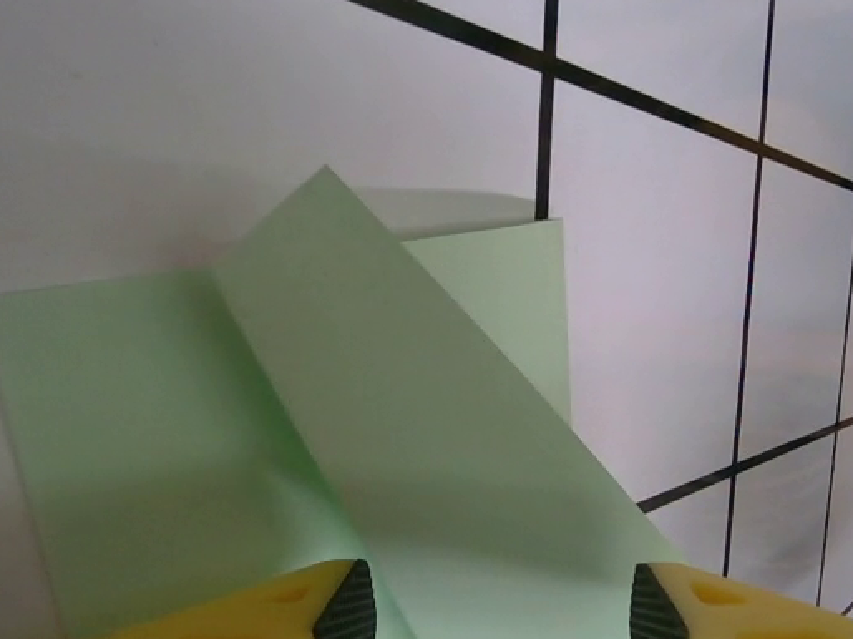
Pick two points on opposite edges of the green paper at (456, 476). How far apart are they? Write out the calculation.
Real size: about 3.2 cm
Opposite edges: (370, 550), (545, 402)
Size in pixels = sqrt((545 - 370)^2 + (550 - 402)^2) = 229 px
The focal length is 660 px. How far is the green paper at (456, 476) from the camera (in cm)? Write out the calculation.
Depth = focal length * real size / size in pixels = 660 * 3.2 / 229 = 9.2 cm
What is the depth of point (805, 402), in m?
0.250
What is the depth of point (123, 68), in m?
0.077
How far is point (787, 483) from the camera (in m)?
0.245
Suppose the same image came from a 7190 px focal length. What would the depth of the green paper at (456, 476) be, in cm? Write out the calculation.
Depth = focal length * real size / size in pixels = 7190 * 3.2 / 229 = 100.5 cm
